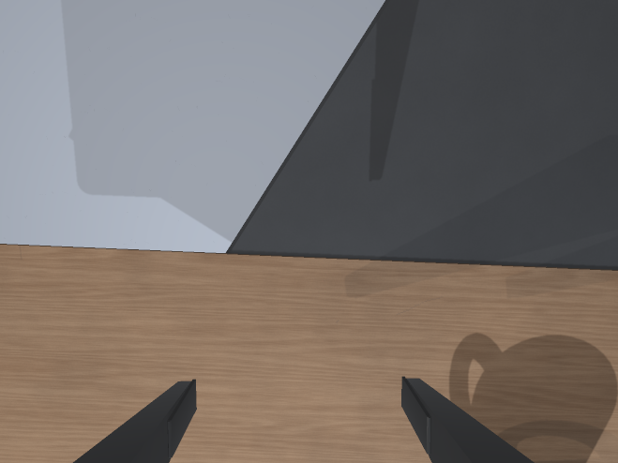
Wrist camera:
The estimated depth of the point at (230,173) from the camera is 87.9 cm.
The range from the camera to the point at (394,353) is 19.2 cm.
From where the picture was taken, the point at (544,113) is about 16.9 cm away.
The direct distance between the point at (544,113) and the point at (227,414) works out to 23.4 cm.
For the point at (227,414) versus the point at (22,85), the deeper object is the point at (22,85).
The distance between the lens and the point at (525,306) is 18.7 cm.
